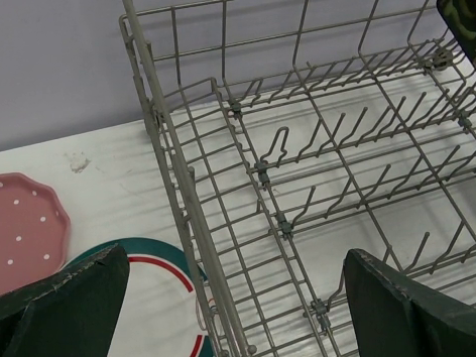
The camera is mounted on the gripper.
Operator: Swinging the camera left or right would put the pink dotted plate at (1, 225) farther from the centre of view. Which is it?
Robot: Right
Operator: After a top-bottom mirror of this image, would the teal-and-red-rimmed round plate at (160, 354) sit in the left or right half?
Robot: Left
